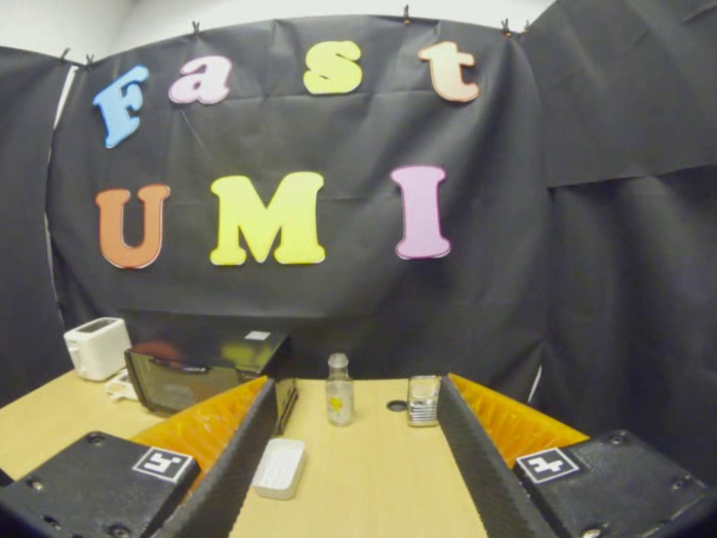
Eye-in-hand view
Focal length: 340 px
From the viewpoint of this photo, the spot at (261, 226) is 95 centimetres away.
As the crow flies, the spot at (395, 284) to the spot at (325, 442) is 55 centimetres.
In terms of distance to the camera, between the spot at (395, 284) and the spot at (345, 491) the larger belongs to the spot at (395, 284).
